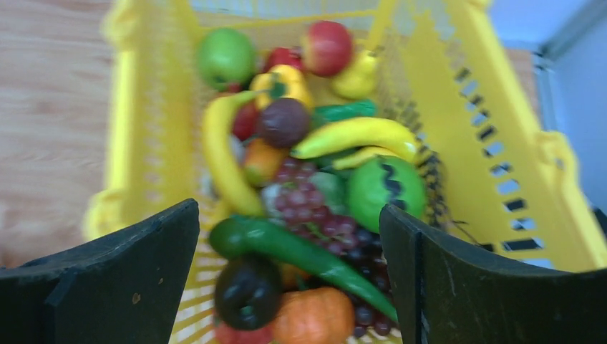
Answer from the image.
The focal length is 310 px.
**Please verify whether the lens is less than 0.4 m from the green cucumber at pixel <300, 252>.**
Yes

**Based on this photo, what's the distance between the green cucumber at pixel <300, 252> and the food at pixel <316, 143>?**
0.115 m

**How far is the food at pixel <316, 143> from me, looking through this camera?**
0.331 m

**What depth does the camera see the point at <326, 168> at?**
0.379 m

